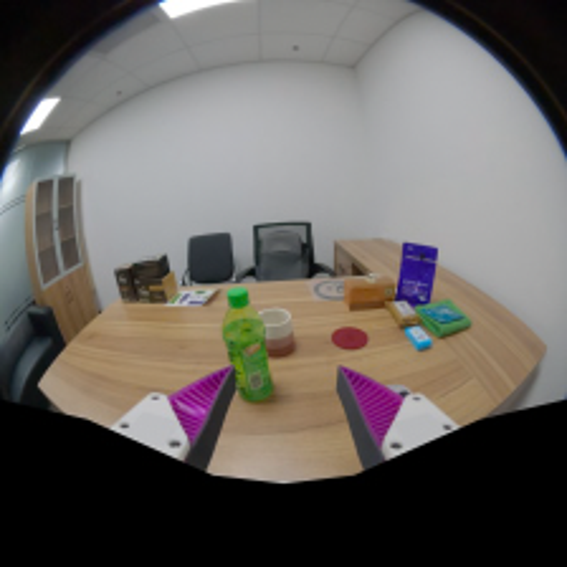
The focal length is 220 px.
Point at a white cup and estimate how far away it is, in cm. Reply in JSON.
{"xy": [279, 340], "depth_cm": 44.0}
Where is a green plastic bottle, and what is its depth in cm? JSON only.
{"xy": [244, 327], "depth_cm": 29.1}
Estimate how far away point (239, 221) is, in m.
1.809
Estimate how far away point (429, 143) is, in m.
0.840
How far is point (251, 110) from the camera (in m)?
1.461
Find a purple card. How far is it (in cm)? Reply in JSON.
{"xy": [418, 264], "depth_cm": 57.4}
